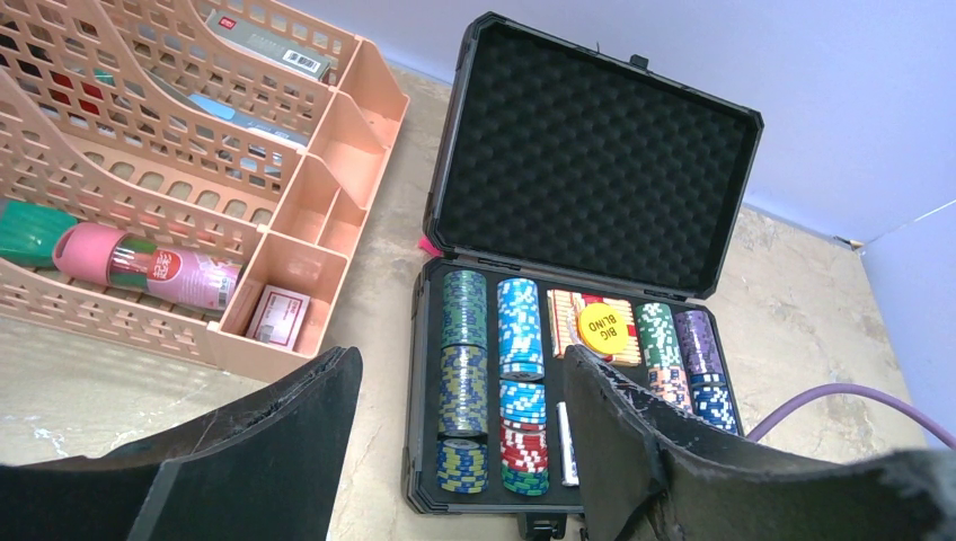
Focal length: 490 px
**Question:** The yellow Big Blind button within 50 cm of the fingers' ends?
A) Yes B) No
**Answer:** A

